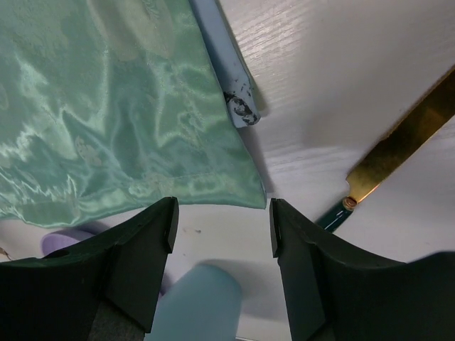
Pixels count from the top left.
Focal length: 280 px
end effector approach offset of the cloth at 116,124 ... 0.080 metres.
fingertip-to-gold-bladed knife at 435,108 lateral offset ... 0.098 metres to the right.
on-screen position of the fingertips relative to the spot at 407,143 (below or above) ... Below.
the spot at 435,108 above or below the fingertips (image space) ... Above.
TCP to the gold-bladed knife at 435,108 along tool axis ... 0.022 metres.
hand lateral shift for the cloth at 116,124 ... 0.085 metres to the left.
